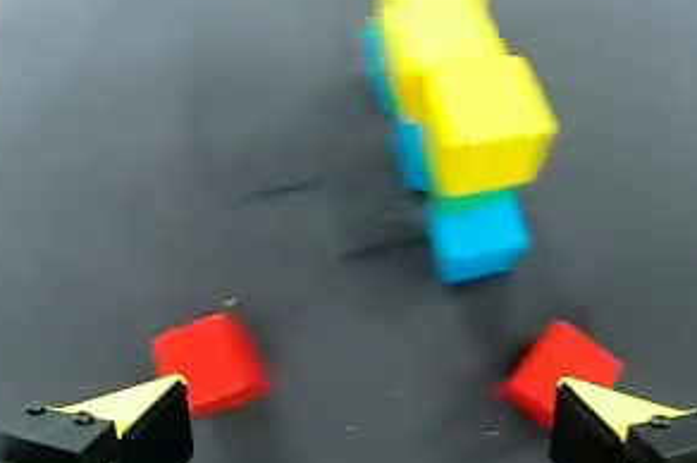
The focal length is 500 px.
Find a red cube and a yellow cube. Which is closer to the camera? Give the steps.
Red cube: at (566, 352), depth ≈ 16.5 cm
Yellow cube: at (492, 130), depth ≈ 13.6 cm
Depths: 13.6 < 16.5
Closer: yellow cube
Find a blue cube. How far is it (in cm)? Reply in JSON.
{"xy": [480, 239], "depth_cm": 18.4}
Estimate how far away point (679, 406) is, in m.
0.18
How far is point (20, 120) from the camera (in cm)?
26.6
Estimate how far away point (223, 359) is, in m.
0.17
